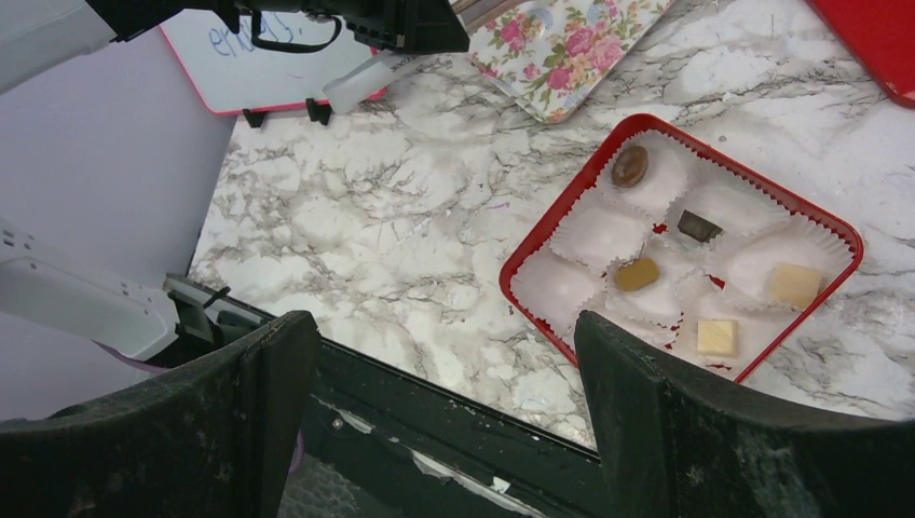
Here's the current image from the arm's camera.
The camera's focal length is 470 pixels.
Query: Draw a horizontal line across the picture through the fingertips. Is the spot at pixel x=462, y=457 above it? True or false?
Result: False.
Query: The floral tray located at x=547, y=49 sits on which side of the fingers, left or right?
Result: Going by the photo, right.
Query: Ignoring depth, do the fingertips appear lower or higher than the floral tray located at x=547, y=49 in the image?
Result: The fingertips are lower in the image.
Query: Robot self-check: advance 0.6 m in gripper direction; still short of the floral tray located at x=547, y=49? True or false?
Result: False.
